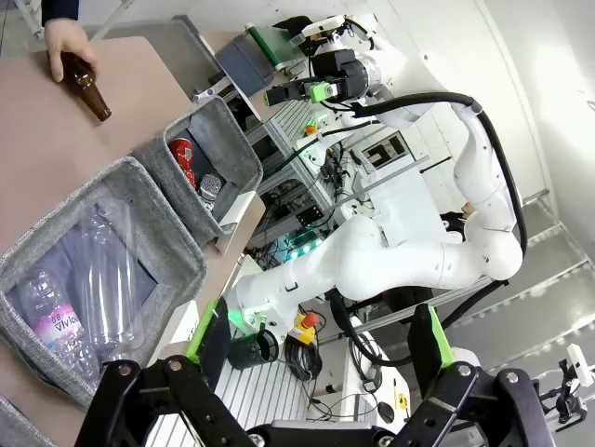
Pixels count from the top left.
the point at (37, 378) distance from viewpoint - 27.1 centimetres
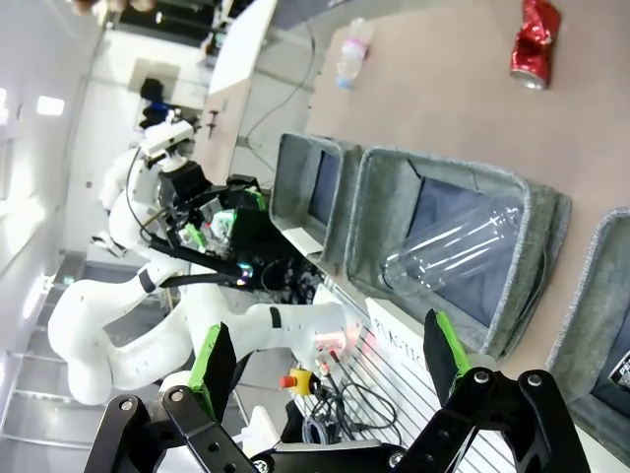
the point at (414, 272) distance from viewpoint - 50.0 centimetres
